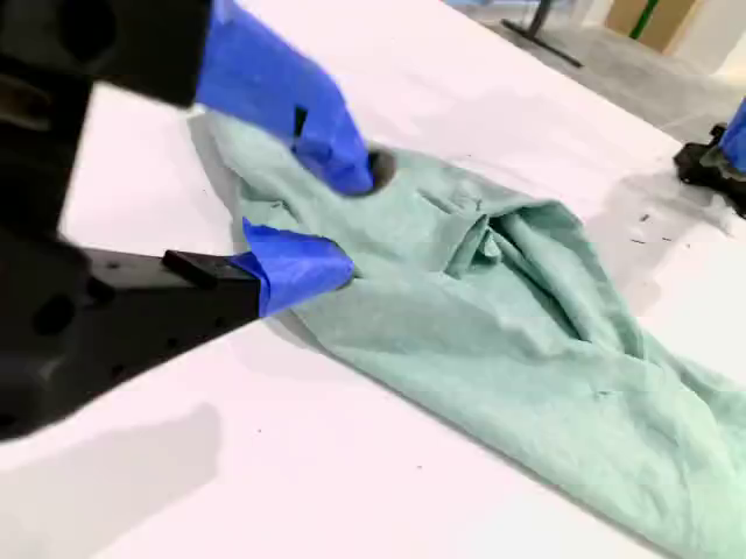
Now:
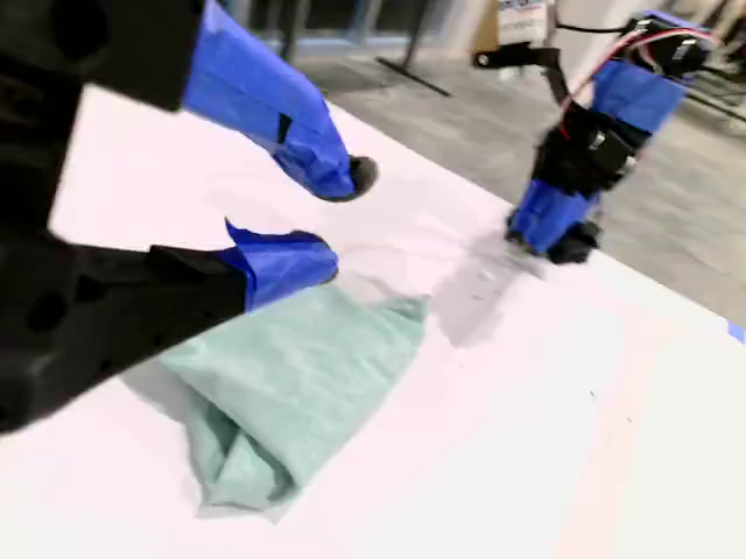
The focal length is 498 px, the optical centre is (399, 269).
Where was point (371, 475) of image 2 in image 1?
[361, 477]
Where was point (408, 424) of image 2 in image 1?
[420, 420]
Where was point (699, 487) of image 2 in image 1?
out of view
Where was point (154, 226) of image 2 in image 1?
[149, 129]
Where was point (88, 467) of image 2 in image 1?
out of view
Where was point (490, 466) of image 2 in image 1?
[521, 497]
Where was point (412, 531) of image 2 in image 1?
out of view
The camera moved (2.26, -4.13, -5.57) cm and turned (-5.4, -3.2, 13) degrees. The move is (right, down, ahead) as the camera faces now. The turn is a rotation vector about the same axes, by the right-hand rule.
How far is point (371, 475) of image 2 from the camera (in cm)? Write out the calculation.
Match in image 1: (361, 477)
Lens distortion: too large to triangulate
Depth: about 20.8 cm
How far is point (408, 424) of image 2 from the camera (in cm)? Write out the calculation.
Match in image 1: (420, 420)
Lens distortion: too large to triangulate
Depth: about 22.5 cm
